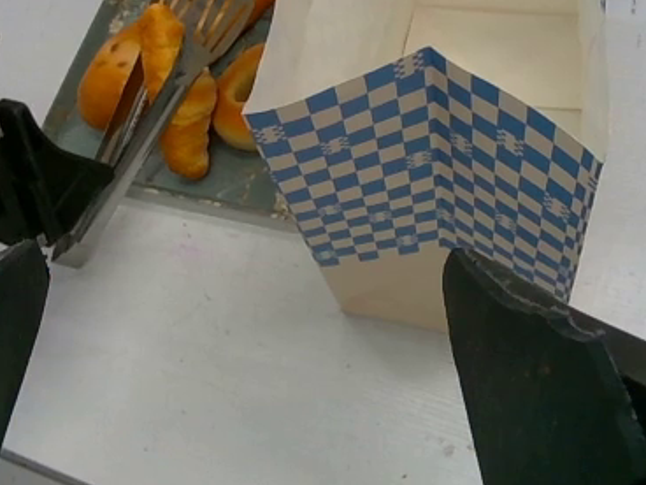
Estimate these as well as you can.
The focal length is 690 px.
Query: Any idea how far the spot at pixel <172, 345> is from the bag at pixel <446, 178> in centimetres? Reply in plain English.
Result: My estimate is 28.7 centimetres.
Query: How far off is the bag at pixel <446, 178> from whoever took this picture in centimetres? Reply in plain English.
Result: 33.2 centimetres.
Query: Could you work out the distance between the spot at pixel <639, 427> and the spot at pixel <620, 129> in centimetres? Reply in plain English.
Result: Roughly 48.8 centimetres in a straight line.
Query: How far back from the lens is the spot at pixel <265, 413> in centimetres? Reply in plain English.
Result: 49.7 centimetres from the camera.
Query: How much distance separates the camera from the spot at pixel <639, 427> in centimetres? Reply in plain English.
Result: About 7.7 centimetres from the camera.
